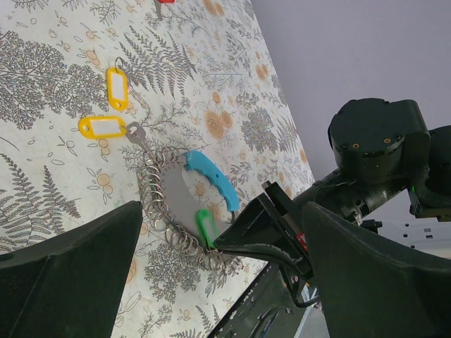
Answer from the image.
(1) After going 60 millimeters forward, am I still short of the green key tag? Return a boolean.
Solution: True
(2) Left of the end effector or right of it, where's the green key tag? Answer in a sentence.
Solution: To line up with the green key tag, the gripper must shift left.
